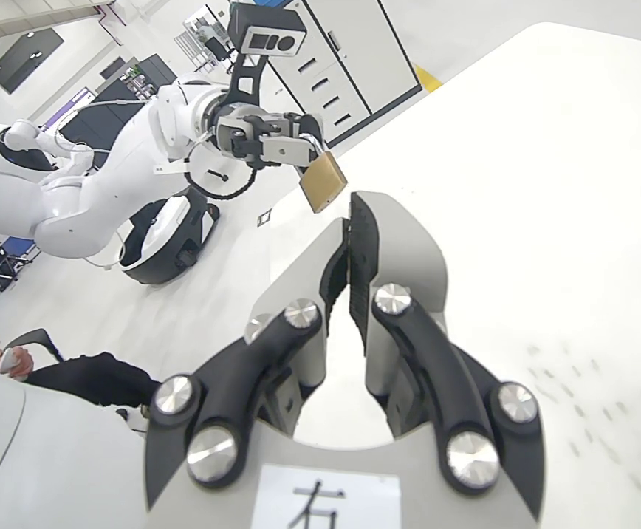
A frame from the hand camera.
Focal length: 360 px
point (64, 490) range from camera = 37.1 cm
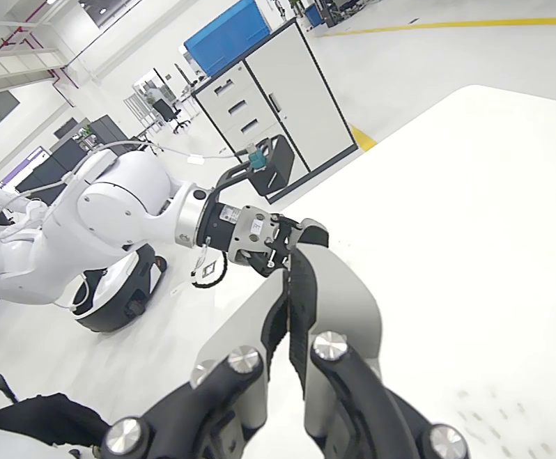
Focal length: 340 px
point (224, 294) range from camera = 60.6 cm
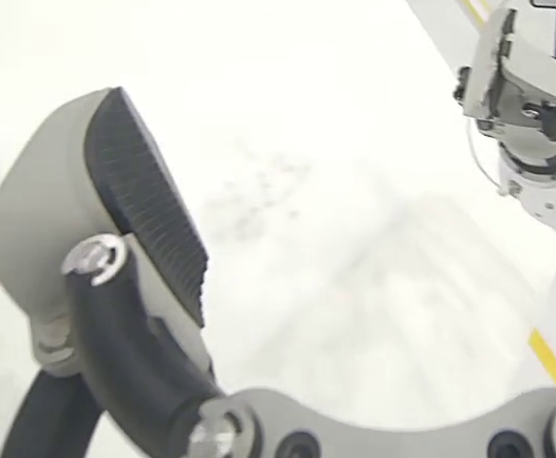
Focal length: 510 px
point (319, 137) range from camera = 47.8 cm
